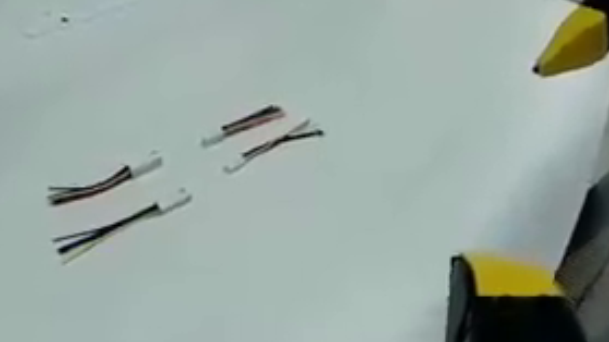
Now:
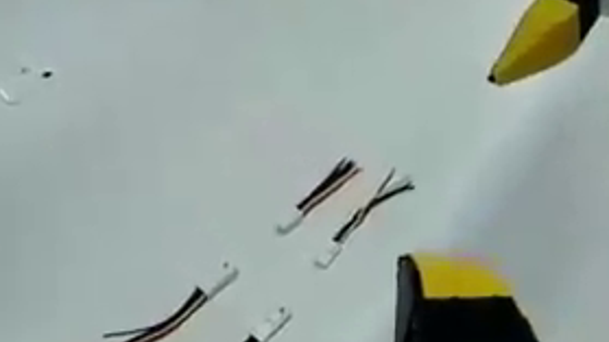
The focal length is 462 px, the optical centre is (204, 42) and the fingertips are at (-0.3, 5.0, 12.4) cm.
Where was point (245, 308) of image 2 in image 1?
[159, 186]
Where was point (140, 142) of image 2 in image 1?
[122, 74]
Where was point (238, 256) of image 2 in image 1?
[165, 151]
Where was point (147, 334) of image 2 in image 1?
[80, 191]
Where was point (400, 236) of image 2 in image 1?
[299, 165]
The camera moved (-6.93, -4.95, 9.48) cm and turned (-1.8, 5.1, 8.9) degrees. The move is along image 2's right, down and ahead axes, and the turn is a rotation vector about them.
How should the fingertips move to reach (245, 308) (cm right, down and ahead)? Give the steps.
Match in image 1: (159, 186)
Lens distortion: too large to triangulate
Depth by eye ≈ 23.2 cm
Right of the camera ≈ 2.4 cm
Down from the camera ≈ 15.2 cm
From the fingertips = (right, down, depth) - fingertips = (2.4, 15.2, 23.2) - (-0.3, 5.0, 12.4) = (2.7, 10.2, 10.8) cm
Would closing now pinch that exact spot? no
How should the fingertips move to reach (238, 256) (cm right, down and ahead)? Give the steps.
Match in image 1: (165, 151)
Lens distortion: too large to triangulate
Depth by eye ≈ 26.4 cm
Right of the camera ≈ 2.1 cm
Down from the camera ≈ 13.3 cm
From the fingertips = (right, down, depth) - fingertips = (2.1, 13.3, 26.4) - (-0.3, 5.0, 12.4) = (2.4, 8.3, 14.0) cm
Would closing now pinch that exact spot? no
